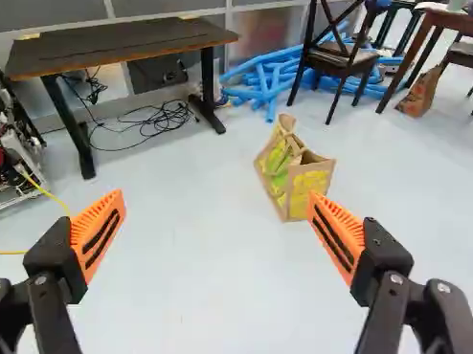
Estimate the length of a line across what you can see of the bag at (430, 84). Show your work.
Real size ≈ 48.3 cm
Edges: (407, 114), (444, 67)
Size in pixels = √((444 − 407)² + (114 − 67)²) = 60 px
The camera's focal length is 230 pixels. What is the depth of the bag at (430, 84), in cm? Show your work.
Distance = focal length × real size / size in pixels = 230 × 48.3 / 60 = 185.2 cm
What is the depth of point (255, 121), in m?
1.778
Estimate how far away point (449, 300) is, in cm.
9.3
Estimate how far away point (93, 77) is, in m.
1.476
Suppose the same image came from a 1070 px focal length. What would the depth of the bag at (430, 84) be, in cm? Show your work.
Distance = focal length × real size / size in pixels = 1070 × 48.3 / 60 = 861.4 cm
